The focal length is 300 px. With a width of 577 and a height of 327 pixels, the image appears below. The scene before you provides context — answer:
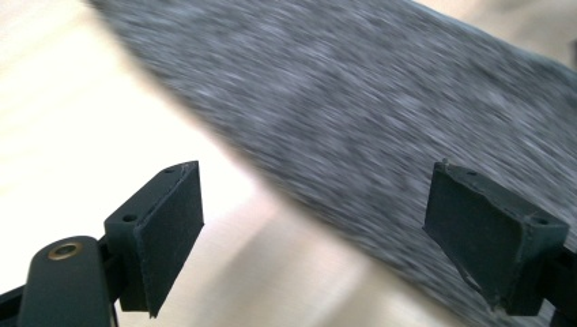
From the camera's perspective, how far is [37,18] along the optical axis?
7.37 inches

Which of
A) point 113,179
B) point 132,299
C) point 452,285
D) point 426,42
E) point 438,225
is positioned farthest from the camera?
point 426,42

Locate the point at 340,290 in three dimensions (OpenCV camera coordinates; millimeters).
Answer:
(21, 49, 113)

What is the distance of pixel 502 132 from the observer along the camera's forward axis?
0.140m

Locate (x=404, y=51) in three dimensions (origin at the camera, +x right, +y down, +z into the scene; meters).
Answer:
(0.067, -0.063, 0.166)

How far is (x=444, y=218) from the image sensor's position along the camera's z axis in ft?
0.284

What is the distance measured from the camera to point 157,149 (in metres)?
0.143

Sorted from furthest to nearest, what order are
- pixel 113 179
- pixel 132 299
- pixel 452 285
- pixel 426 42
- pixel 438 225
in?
pixel 426 42 > pixel 113 179 > pixel 452 285 > pixel 438 225 > pixel 132 299

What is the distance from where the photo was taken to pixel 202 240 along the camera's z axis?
122 millimetres

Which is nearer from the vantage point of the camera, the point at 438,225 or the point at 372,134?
the point at 438,225

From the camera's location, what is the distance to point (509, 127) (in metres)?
0.142

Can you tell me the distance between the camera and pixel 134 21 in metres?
0.179

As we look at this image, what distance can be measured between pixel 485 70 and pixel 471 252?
0.124 meters

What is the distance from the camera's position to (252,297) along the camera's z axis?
0.366 feet

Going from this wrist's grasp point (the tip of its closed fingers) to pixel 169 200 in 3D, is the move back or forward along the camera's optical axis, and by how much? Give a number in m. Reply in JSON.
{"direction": "back", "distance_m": 0.037}

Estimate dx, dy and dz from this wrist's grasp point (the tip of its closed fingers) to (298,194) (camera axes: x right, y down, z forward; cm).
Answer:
(-0.6, 0.7, 1.7)

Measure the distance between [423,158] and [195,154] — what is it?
10.4cm

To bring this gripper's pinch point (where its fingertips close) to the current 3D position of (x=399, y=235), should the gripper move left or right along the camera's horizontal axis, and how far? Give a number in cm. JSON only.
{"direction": "right", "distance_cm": 3.5}

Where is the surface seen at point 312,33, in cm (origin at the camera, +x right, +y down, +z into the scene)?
(1.5, -7.7, 17.5)

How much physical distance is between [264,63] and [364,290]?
4.88 inches

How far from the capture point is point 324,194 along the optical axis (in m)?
0.128

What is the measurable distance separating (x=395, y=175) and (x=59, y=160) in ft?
0.518

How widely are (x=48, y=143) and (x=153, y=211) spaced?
117 millimetres

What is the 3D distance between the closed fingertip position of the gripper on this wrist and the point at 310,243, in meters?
0.028

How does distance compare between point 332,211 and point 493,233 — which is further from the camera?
point 332,211
